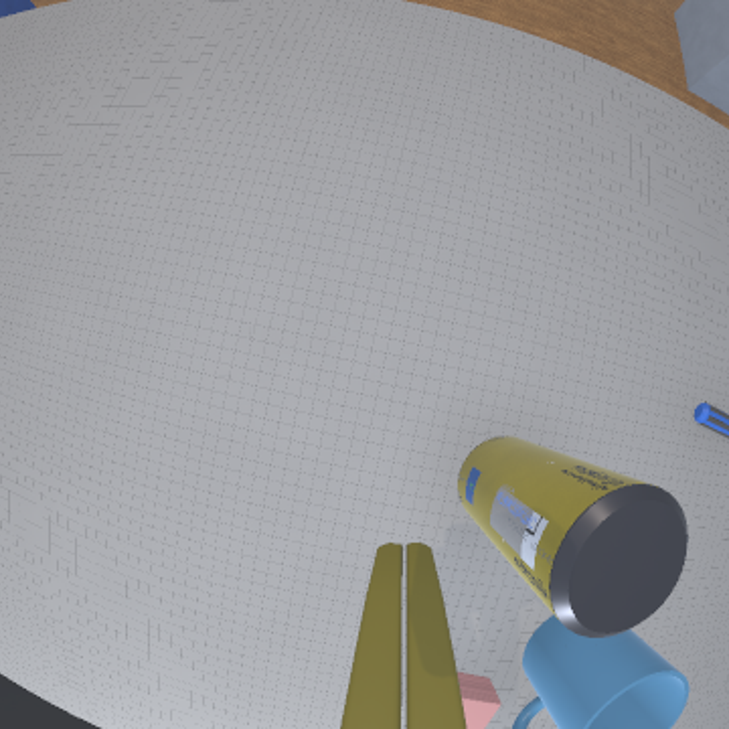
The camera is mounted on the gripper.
- Do you need to move left to be aligned with the block near x=478, y=699?
- No.
- Do you need to move left to be aligned with the can near x=578, y=533?
- No.
- Do you need to move left to be aligned with the screwdriver near x=725, y=424?
- No.
